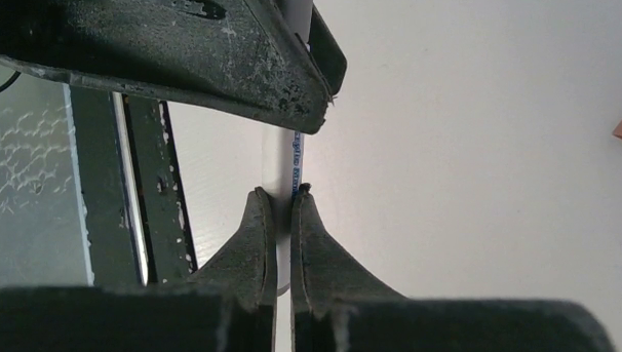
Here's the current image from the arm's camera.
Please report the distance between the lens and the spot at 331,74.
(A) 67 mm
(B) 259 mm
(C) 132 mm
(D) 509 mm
C
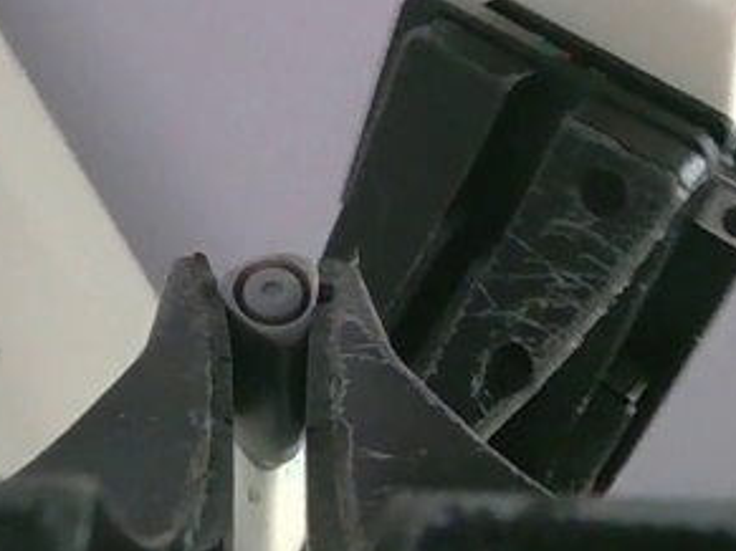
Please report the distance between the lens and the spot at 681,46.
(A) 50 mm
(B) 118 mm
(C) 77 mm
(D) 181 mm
D
